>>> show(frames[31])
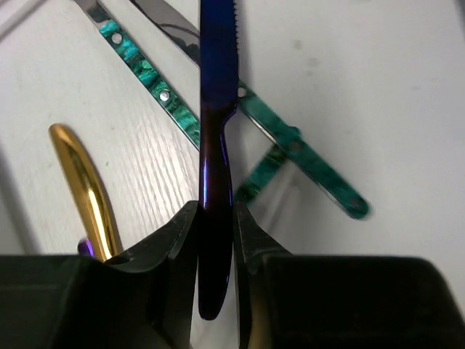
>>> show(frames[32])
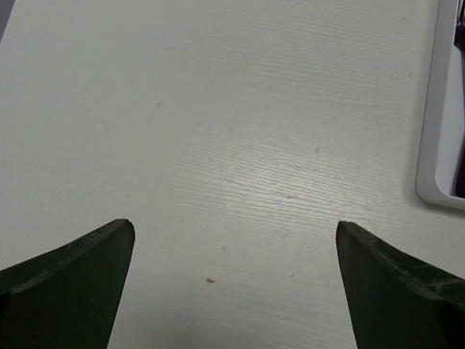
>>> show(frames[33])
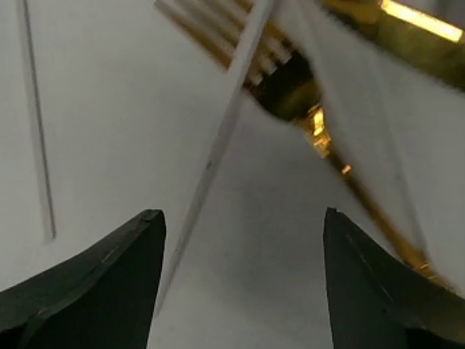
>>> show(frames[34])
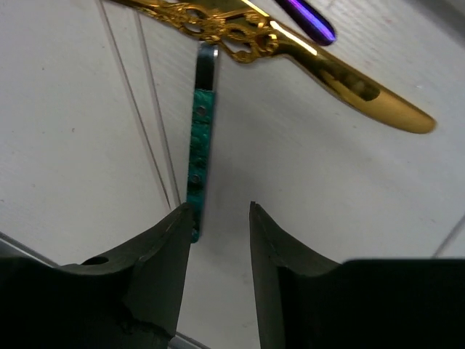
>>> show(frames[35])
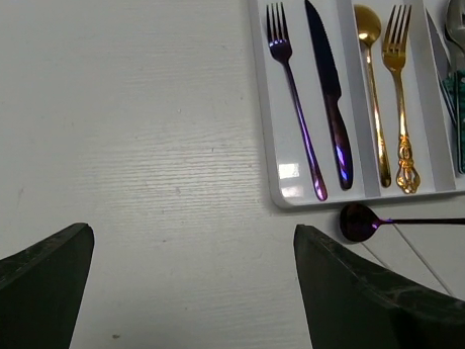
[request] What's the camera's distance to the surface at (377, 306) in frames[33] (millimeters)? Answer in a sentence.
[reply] It's roughly 83 mm from the lens.
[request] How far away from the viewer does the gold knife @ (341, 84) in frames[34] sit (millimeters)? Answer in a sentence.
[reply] It's roughly 156 mm from the lens.
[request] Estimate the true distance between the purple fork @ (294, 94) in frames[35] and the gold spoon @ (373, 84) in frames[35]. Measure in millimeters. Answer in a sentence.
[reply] The distance is about 89 mm.
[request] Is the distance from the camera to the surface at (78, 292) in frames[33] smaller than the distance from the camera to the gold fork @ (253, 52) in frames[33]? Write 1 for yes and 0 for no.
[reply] 1
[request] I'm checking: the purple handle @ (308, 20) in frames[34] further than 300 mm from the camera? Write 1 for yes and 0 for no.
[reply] 0
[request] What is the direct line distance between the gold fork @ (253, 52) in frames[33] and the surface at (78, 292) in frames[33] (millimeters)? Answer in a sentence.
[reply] That's roughly 129 mm.
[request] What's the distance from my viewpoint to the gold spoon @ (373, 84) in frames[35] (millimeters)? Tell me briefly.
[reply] Estimated at 444 mm.
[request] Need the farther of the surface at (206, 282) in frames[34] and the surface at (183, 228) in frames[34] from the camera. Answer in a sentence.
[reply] I'd go with the surface at (206, 282) in frames[34].
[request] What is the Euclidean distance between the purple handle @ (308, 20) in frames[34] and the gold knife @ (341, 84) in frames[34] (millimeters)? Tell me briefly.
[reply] Roughly 37 mm.
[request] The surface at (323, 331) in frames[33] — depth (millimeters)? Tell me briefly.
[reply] Maybe 241 mm.
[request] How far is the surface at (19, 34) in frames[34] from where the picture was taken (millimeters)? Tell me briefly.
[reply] 171 mm, roughly.
